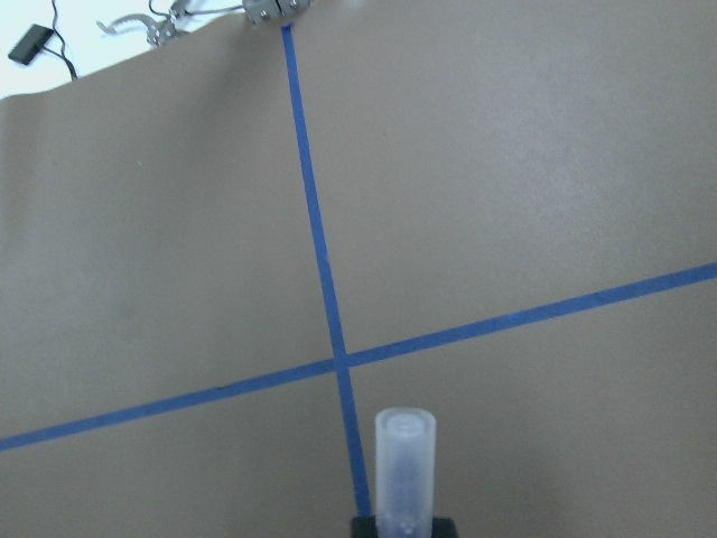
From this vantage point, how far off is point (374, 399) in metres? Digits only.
0.362
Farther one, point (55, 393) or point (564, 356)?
point (55, 393)
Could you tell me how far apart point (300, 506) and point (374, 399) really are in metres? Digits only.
0.086
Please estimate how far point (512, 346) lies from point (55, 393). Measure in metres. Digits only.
0.376
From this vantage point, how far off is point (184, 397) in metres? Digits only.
0.404
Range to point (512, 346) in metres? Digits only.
0.351
